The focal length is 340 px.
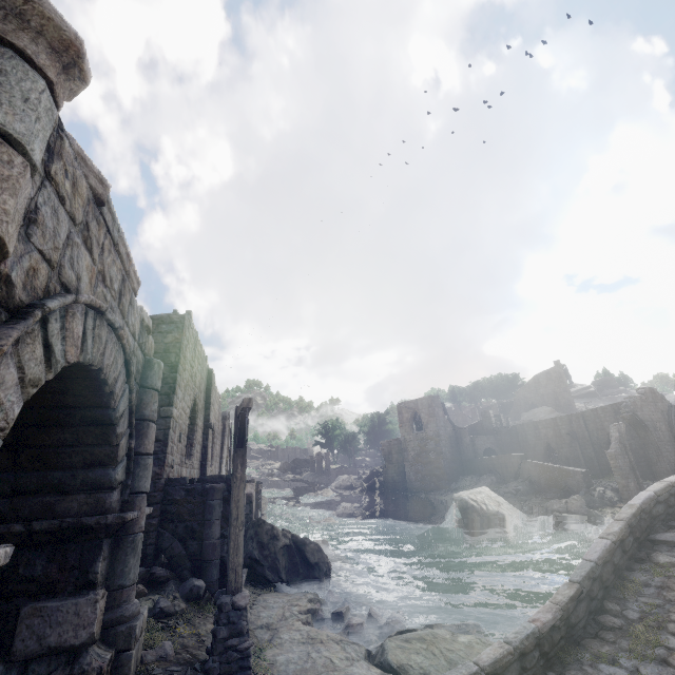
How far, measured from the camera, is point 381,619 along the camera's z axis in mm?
10477

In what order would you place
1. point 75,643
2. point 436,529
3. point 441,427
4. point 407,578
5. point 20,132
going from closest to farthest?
point 20,132 → point 75,643 → point 407,578 → point 436,529 → point 441,427

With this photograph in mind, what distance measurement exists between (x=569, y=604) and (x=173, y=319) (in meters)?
13.1

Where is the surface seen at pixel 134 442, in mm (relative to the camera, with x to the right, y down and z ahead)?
(-3581, 1851, 5953)

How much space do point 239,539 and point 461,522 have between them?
89.1ft

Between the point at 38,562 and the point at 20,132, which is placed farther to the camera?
the point at 38,562

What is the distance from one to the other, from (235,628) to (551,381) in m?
83.1

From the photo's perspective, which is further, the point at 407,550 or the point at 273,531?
the point at 407,550

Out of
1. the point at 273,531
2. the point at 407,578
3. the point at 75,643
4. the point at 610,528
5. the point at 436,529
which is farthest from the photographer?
the point at 436,529

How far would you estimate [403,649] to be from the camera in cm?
767

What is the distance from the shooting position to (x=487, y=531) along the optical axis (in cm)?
2355

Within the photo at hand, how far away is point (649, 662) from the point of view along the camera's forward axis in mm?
5715

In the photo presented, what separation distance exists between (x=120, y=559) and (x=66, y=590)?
0.80 m

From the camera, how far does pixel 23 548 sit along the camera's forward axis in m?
4.77

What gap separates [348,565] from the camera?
54.6 ft

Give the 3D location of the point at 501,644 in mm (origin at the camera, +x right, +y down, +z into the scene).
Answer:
(3121, 5850, 6422)

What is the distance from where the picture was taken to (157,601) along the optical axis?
765 cm

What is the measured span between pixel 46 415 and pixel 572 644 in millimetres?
10202

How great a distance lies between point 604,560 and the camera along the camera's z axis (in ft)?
24.8

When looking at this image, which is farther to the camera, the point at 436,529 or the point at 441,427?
the point at 441,427

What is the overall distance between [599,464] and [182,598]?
4209 cm

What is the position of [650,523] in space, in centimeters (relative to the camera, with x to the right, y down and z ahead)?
(769, 458, 830)

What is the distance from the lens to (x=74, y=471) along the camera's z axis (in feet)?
16.7
